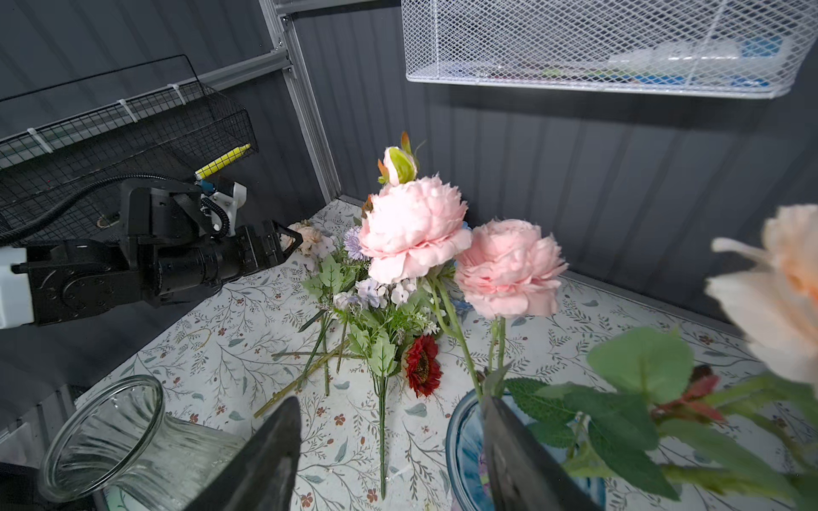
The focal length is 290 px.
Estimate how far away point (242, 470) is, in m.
0.06
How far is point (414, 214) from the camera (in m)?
0.16
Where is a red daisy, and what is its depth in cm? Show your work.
Location: (424, 373)
Opposite edges: (419, 337), (427, 395)
Size in the image = √((427 − 419)² + (395 − 337)²) = 59 px
Physical size ≈ 8.5 cm
Depth = focal length × physical size / size in the image = 290 × 8.5 / 59 = 41.8 cm
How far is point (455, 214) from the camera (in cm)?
16.6
